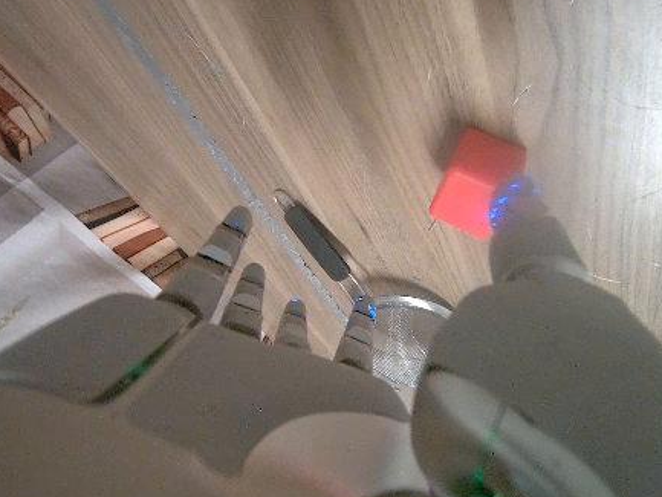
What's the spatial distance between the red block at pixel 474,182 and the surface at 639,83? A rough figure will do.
83 mm
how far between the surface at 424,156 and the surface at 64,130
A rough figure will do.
482 mm
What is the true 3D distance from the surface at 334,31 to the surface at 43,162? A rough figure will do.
437 mm
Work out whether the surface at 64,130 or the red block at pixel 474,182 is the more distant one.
the surface at 64,130
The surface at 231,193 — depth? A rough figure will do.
393 mm
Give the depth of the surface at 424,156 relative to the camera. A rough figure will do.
244 mm
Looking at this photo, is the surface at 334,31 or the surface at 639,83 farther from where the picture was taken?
the surface at 334,31
